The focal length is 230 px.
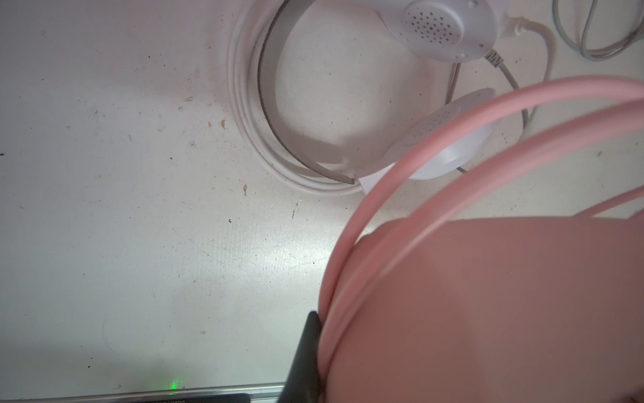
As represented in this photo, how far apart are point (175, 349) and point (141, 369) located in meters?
0.043

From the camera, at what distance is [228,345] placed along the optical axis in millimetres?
270

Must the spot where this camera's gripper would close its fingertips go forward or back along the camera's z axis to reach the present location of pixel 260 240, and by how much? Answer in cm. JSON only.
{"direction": "forward", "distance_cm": 15.7}

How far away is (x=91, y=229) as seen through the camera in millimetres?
220

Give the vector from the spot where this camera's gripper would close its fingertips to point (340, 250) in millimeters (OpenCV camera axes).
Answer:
(7, -34, -17)

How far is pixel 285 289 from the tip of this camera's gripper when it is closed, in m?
0.187

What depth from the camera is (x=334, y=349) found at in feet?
0.210

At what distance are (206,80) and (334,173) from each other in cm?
14.8

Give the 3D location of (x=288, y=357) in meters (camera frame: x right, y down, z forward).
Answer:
(-0.044, 0.191, 0.288)

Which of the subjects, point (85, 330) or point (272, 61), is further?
point (85, 330)

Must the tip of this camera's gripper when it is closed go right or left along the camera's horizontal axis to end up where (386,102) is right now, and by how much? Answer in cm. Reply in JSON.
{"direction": "right", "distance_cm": 7.0}

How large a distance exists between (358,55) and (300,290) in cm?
25.2

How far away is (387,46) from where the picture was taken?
23.4cm

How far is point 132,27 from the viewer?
19.4cm

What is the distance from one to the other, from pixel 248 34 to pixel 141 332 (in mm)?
314

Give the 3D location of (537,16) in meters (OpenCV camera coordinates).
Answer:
(0.244, -0.193, 0.255)

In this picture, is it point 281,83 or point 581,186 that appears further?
point 581,186

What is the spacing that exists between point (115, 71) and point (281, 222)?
19.6 centimetres

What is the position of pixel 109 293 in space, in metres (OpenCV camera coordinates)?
(-0.223, 0.093, 0.235)

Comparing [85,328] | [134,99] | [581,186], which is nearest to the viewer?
[134,99]

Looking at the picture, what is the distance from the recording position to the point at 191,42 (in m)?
0.204

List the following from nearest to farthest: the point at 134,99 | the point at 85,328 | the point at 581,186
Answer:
1. the point at 134,99
2. the point at 85,328
3. the point at 581,186

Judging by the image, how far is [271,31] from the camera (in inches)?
6.95

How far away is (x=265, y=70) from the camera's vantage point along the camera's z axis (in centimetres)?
20.3

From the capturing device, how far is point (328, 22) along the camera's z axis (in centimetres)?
22.0

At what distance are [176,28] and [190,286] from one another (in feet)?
0.779
